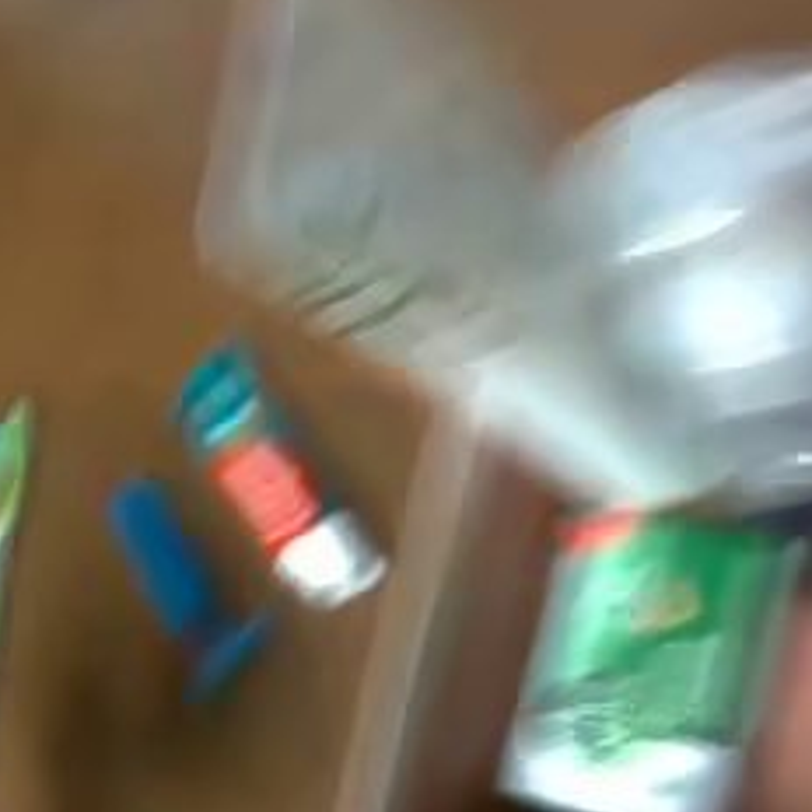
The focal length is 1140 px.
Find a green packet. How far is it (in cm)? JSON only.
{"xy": [663, 677], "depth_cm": 30.6}
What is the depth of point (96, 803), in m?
0.448
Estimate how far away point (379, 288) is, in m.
0.206
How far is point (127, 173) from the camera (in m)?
0.569
